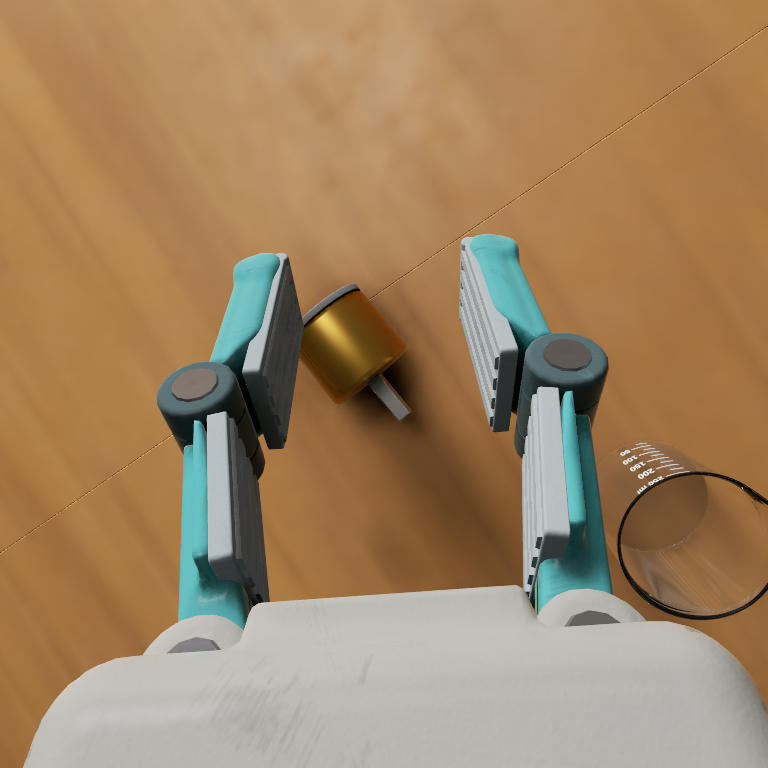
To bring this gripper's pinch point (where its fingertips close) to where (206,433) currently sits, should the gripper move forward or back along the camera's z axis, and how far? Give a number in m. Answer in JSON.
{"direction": "back", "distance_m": 0.036}

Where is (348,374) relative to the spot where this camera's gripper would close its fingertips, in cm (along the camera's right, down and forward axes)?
(-1.8, 1.1, 16.7)

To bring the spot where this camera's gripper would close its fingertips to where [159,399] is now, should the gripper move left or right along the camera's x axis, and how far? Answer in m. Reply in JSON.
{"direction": "left", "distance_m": 0.040}

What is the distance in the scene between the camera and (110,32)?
36.3 cm

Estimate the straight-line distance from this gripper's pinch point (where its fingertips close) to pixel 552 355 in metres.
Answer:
0.048

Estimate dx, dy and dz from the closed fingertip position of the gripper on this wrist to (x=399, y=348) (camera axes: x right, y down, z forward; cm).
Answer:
(1.0, -0.4, 17.6)

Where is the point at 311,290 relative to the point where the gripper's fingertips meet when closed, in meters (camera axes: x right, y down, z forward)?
(-0.046, -0.044, 0.222)

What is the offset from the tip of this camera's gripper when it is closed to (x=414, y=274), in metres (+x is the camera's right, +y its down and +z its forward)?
(0.020, -0.052, 0.210)

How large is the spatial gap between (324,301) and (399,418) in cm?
8.0

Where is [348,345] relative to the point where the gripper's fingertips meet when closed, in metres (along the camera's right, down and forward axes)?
(-0.018, -0.005, 0.166)

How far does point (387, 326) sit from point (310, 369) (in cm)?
5.0

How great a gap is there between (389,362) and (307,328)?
0.163 feet

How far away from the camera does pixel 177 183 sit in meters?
0.365

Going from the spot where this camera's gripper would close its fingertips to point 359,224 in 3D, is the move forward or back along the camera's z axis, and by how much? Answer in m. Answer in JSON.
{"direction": "forward", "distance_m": 0.212}

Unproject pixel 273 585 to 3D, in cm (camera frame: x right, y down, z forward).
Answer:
(-7.6, 13.9, 38.1)

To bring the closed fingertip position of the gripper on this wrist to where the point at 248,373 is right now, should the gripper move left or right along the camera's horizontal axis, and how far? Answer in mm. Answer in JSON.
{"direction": "left", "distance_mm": 25}

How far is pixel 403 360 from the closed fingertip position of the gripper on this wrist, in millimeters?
216

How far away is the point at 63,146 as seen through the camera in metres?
0.376

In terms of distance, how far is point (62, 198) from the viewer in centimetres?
38.0

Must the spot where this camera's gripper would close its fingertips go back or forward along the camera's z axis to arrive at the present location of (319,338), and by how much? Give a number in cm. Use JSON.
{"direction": "forward", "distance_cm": 16.8}
